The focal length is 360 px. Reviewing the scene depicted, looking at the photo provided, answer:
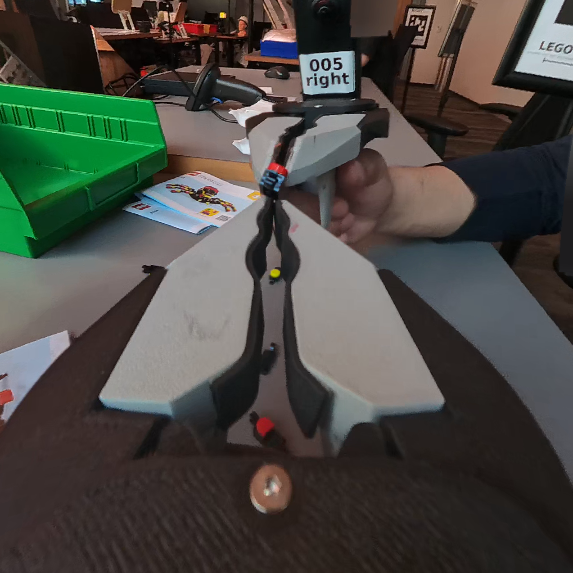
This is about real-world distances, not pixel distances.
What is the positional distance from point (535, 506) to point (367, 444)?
0.93 inches

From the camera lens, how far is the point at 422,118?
3.487 feet

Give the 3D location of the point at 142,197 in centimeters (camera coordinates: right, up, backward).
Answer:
(-16.9, 10.8, -40.8)

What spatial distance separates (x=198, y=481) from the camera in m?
0.055

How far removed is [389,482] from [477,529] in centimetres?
1.1

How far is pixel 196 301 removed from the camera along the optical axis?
0.282 ft

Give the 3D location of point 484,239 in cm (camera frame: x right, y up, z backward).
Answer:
(20.8, 5.5, -38.7)

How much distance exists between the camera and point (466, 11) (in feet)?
6.323

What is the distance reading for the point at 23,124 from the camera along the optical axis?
0.444 m

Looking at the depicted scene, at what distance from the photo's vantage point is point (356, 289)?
9.0cm

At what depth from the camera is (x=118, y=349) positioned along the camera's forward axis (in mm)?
76

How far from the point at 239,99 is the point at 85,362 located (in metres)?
0.725

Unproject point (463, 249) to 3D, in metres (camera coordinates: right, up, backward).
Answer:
(0.182, 0.043, -0.377)

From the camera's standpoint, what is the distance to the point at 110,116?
0.414 metres

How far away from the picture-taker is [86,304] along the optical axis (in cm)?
26.4

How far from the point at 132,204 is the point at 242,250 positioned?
1.126 ft

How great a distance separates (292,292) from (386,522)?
49mm
